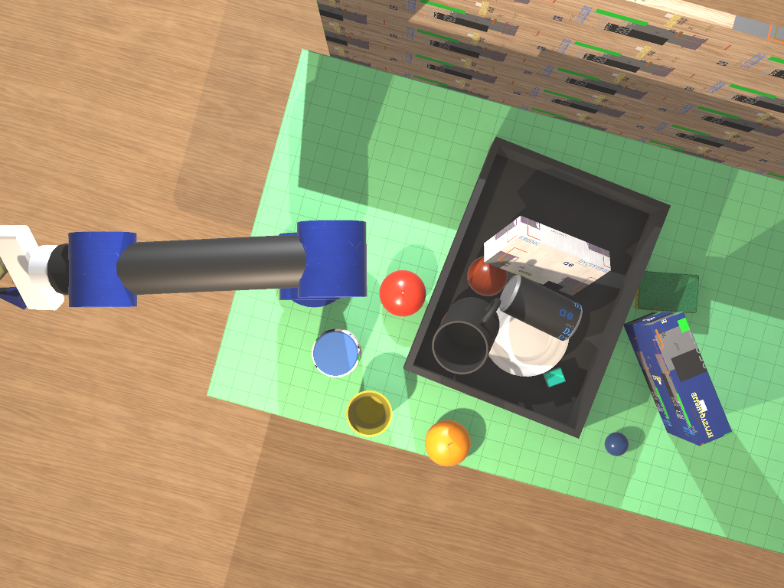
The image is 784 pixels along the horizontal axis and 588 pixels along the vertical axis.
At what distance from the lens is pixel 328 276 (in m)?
2.076

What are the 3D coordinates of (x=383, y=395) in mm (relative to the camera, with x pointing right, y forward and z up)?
(-14, 2460, -163)

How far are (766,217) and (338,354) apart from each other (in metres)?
0.757

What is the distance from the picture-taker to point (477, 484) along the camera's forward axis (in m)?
3.454

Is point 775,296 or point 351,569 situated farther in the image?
point 351,569

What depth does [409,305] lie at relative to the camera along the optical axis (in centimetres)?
249.9

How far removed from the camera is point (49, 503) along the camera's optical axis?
3454mm

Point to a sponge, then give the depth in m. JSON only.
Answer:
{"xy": [668, 292], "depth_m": 2.527}

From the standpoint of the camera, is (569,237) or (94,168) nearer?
(569,237)

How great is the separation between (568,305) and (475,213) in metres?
0.236

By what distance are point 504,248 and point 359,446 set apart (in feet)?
3.746

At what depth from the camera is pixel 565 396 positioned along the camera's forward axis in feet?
8.395

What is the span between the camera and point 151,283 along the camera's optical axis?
6.964ft

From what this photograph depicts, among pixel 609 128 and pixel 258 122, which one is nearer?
pixel 609 128

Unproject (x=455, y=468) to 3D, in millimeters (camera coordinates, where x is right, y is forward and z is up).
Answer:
(144, 3455, -392)

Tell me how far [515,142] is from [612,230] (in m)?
0.218

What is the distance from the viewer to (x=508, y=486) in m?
3.454

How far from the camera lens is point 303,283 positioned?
2096 mm

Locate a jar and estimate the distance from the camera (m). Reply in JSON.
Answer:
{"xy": [336, 352], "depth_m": 2.437}
